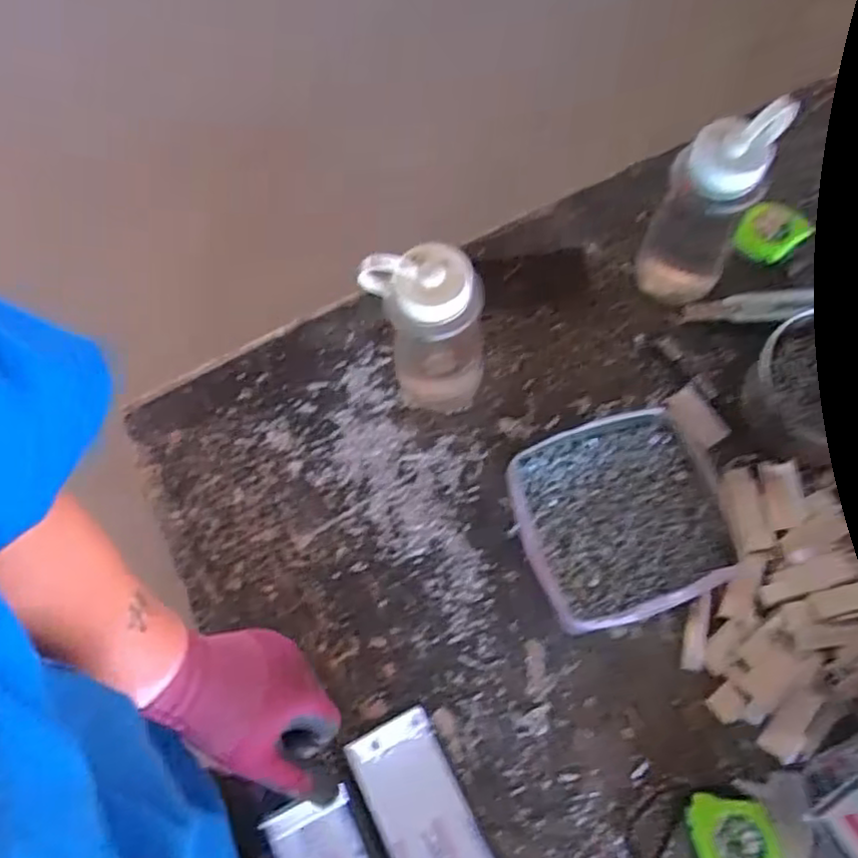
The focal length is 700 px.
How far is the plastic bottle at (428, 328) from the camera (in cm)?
69.2
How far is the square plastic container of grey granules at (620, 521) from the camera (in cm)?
70.7
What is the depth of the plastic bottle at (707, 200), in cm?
75.5
